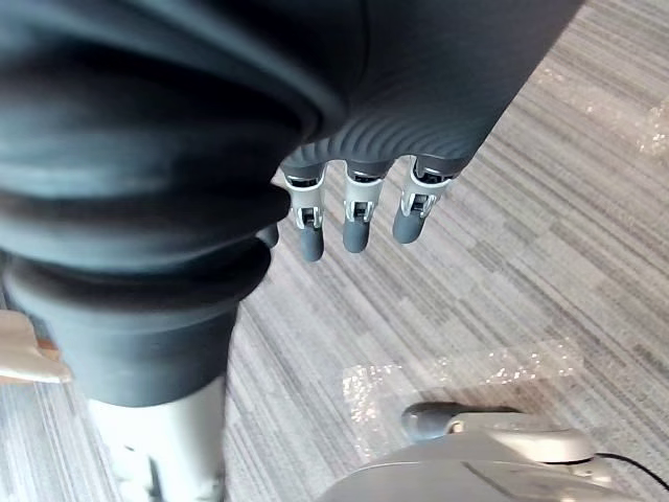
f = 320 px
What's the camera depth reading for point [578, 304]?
20.8 in
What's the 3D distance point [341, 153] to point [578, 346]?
23.9 in
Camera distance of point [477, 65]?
2.6 in
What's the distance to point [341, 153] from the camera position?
3.8 in
